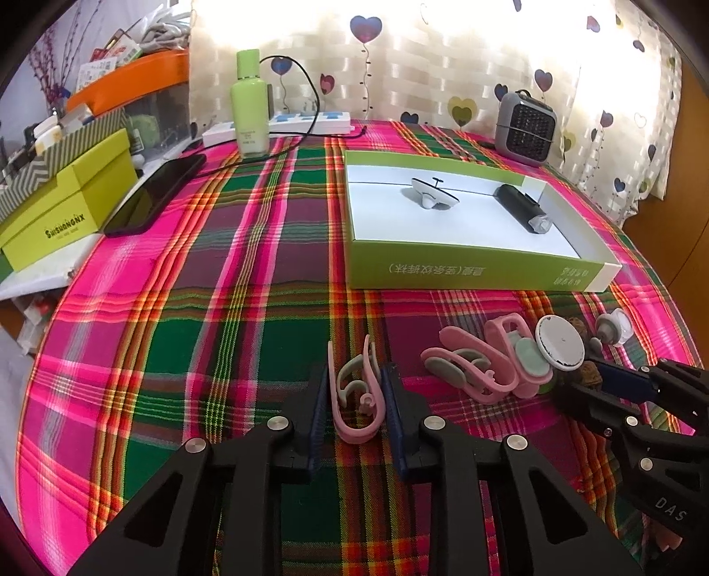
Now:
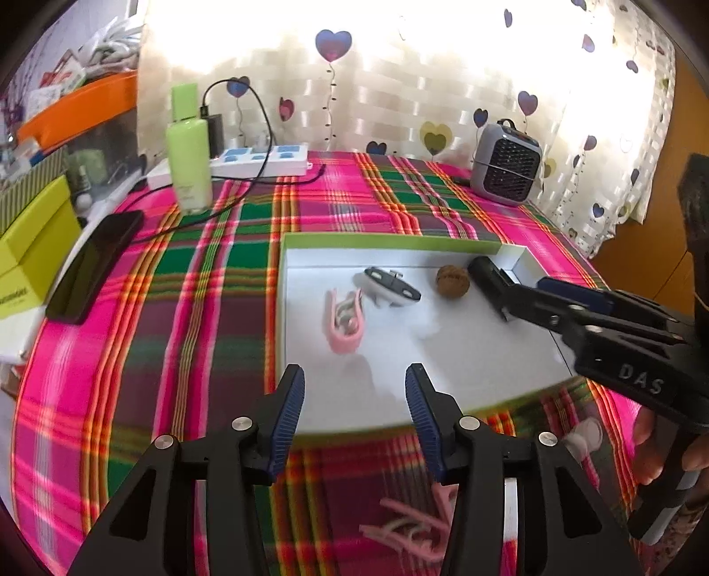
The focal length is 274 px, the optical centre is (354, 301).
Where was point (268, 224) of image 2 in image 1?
[323, 160]
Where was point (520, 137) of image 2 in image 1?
[536, 103]
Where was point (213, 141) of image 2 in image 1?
[269, 101]
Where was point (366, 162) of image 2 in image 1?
[402, 128]
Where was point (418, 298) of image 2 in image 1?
[457, 200]
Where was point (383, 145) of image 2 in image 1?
[416, 116]
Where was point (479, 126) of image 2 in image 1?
[500, 100]
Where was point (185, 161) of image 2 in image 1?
[247, 111]
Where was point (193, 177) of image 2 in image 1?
[254, 125]
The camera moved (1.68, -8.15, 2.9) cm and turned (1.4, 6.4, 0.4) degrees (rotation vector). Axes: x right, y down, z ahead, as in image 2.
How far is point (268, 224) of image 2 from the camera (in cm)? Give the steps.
Match in image 1: (323, 160)
Lens distortion: too large to triangulate
Depth by eye ≈ 26.1 cm
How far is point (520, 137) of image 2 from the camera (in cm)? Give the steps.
Match in image 1: (536, 103)
Lens distortion: too large to triangulate
Depth by eye ≈ 31.0 cm
